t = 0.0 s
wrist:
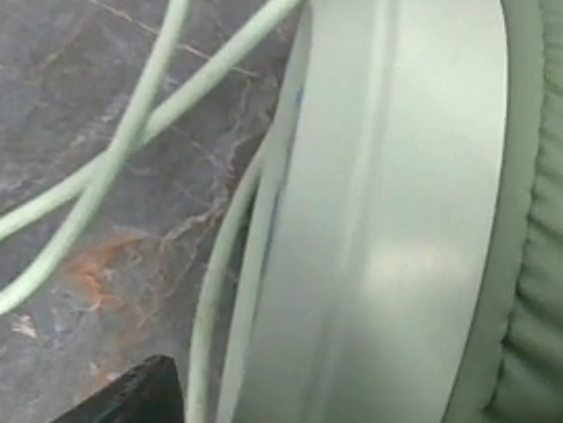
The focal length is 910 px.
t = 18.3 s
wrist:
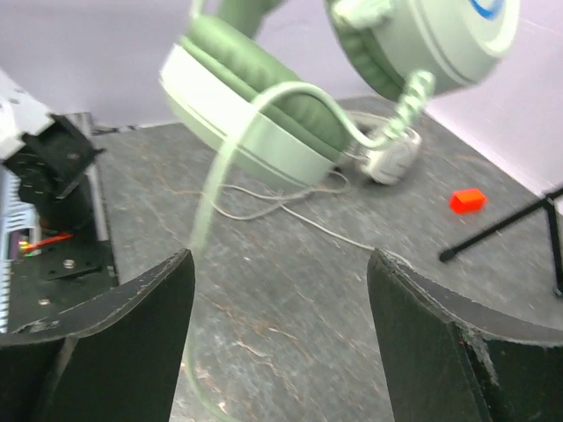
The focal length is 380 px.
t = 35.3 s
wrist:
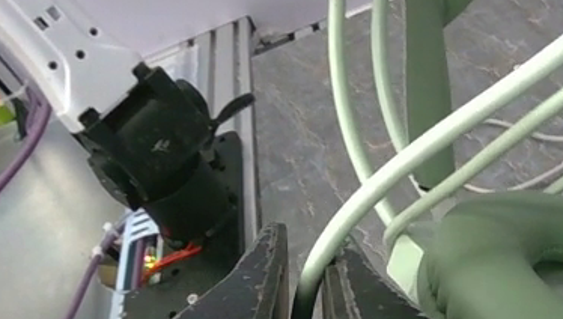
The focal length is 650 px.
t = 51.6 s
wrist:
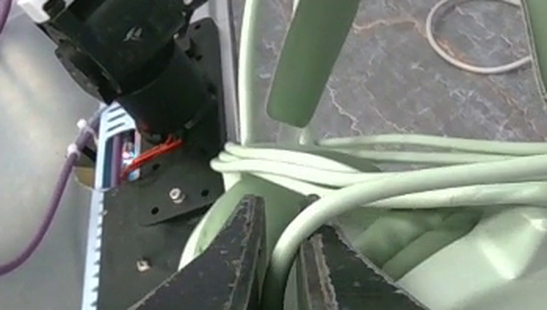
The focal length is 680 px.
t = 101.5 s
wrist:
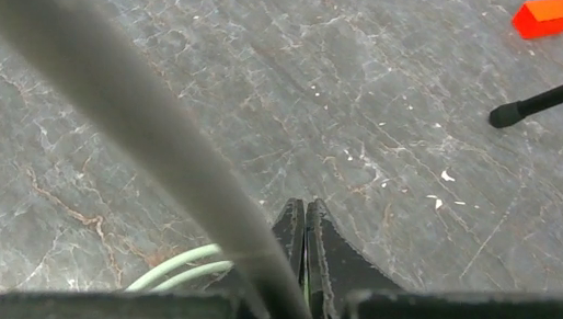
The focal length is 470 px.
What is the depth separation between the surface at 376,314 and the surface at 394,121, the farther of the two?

That's about 339 mm.

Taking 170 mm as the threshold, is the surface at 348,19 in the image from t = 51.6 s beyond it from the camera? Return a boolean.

True

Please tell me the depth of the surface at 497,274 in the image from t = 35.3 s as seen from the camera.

About 147 mm.

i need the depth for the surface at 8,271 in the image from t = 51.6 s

Looks like 527 mm.

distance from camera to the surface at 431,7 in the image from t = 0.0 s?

122 mm from the camera.

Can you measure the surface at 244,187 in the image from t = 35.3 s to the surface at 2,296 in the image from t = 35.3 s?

Around 241 mm.

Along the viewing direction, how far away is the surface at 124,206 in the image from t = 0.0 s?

Close to 213 mm.

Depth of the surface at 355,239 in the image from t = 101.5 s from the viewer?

The camera is 320 mm from the surface at 355,239 in the image from t = 101.5 s.

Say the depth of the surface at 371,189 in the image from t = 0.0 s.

I'd estimate 112 mm.

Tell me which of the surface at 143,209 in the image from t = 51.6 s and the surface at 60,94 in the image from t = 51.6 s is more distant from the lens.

The surface at 60,94 in the image from t = 51.6 s, I'd say.

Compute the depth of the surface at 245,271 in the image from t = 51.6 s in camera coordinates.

Maybe 103 mm.

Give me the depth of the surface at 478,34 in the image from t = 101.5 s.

I'd say 436 mm.

